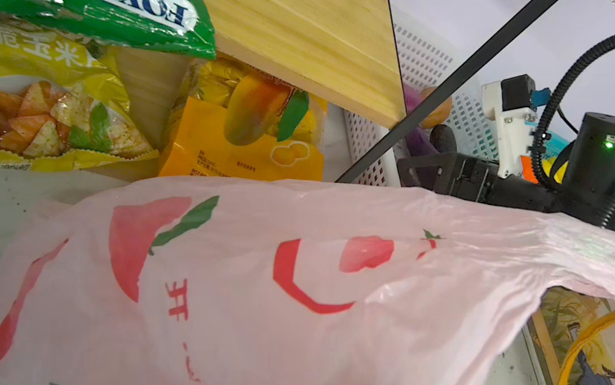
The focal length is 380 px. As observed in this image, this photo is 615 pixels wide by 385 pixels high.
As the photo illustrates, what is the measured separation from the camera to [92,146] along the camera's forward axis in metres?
0.317

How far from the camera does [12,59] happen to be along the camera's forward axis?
289 millimetres

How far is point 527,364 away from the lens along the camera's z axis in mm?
500

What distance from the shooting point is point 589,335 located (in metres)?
0.406

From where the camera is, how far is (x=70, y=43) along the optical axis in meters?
0.321

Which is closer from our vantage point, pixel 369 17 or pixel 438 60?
pixel 369 17

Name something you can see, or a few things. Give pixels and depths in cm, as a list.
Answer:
- yellow chip packet [22,99]: 28.5 cm

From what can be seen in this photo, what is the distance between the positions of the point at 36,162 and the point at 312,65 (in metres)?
0.192

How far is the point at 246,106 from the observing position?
35.1 cm

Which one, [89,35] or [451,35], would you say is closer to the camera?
[89,35]

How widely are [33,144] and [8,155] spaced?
14 millimetres

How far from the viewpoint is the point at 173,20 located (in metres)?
0.193

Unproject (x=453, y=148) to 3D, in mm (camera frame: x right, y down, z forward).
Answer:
(231, -64, 565)

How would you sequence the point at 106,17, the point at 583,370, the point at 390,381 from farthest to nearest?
the point at 583,370 > the point at 106,17 > the point at 390,381

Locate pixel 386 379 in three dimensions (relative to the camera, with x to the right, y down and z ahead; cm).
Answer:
(2.0, 4.3, 9.2)

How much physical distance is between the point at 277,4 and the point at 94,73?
5.81 inches

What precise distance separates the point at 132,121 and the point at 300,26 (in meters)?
0.150

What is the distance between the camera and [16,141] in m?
0.283
